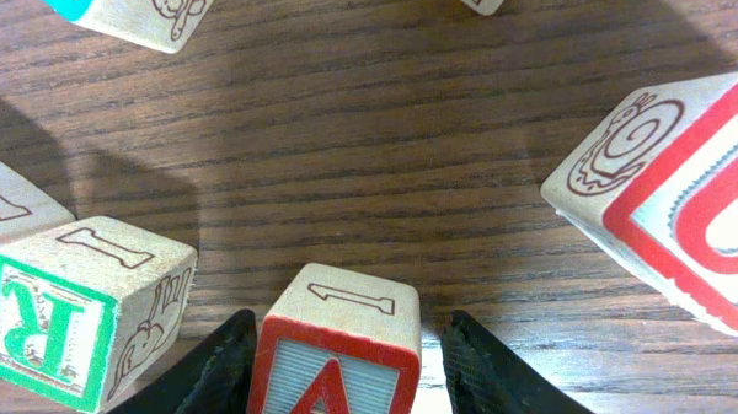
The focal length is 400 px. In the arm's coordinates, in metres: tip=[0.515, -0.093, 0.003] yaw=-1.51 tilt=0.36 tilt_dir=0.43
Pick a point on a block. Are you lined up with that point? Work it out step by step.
Block: at (337, 364)
Where the gripper would land: (343, 334)
Error right in the picture ≈ 0.002 m
Error up in the picture ≈ 0.007 m, after correcting for the viewing angle (in raw pixels, the point is below the landing spot)
Picture right, in the arm's axes = (cos(yaw), sin(yaw)) = (cos(-1.51), sin(-1.51)) = (0.061, -0.998)
Picture up, in the arm's axes = (-sin(yaw), cos(yaw)) = (0.998, 0.061)
Move = error right × picture right + error up × picture up = 0.002 × (0.061, -0.998) + 0.007 × (0.998, 0.061) = (0.007, -0.002) m
Target = tip + move = (0.515, -0.093) + (0.007, -0.002) = (0.522, -0.095) m
Distance to move = √(0.007² + (-0.002)²) = 0.007 m
Lined up (within 0.02 m)? 0.007 < 0.02, so yes
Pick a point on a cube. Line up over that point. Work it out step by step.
Cube: at (643, 186)
Where the gripper would land: (343, 334)
Error right in the picture ≈ 0.049 m
Error up in the picture ≈ 0.039 m
Picture right, in the arm's axes = (cos(yaw), sin(yaw)) = (cos(-1.51), sin(-1.51)) = (0.061, -0.998)
Picture up, in the arm's axes = (-sin(yaw), cos(yaw)) = (0.998, 0.061)
Move = error right × picture right + error up × picture up = 0.049 × (0.061, -0.998) + 0.039 × (0.998, 0.061) = (0.042, -0.047) m
Target = tip + move = (0.515, -0.093) + (0.042, -0.047) = (0.557, -0.140) m
Distance to move = √(0.042² + (-0.047)²) = 0.063 m
Lined up before the move (within 0.02 m)? 0.063 ≥ 0.02, so no
